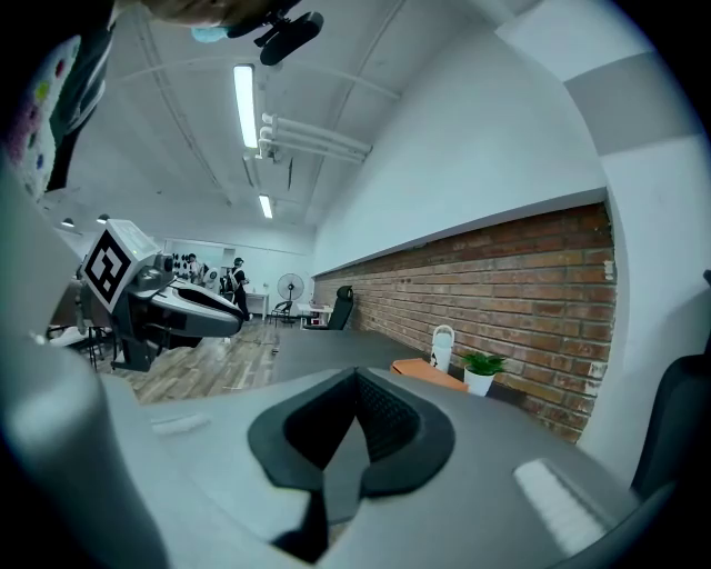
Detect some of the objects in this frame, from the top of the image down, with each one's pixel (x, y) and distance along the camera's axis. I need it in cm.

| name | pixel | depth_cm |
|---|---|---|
| standing fan | [290, 287] | 479.8 |
| black office chair | [343, 307] | 191.5 |
| black office chair | [281, 311] | 450.0 |
| white desk | [326, 311] | 258.9 |
| green potted plant | [481, 368] | 45.6 |
| orange box | [417, 368] | 57.4 |

